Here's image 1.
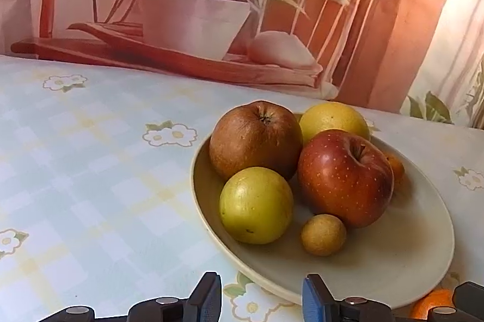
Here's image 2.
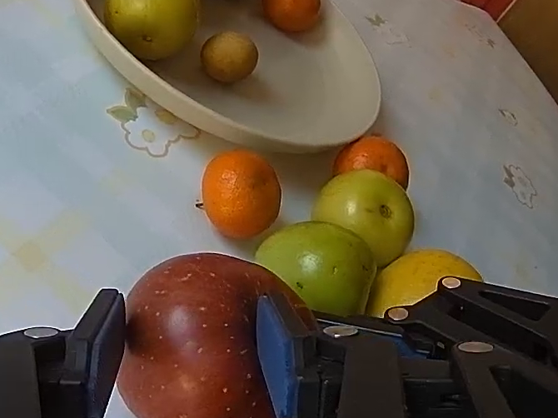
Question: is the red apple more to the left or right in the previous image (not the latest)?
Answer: right

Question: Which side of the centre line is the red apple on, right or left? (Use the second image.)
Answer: left

